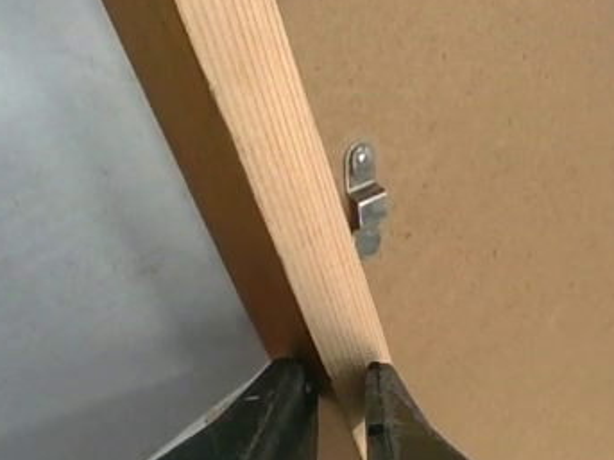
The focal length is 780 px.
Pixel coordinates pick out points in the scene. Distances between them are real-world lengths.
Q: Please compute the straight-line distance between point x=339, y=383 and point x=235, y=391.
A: Best guess: 21 mm.
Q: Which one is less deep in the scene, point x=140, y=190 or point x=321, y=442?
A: The nearer one is point x=140, y=190.
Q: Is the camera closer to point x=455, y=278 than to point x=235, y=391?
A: No
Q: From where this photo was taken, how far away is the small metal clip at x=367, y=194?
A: Roughly 151 mm.
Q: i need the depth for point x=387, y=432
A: Looks like 101 mm.
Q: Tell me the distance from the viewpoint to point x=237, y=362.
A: Maybe 150 mm.
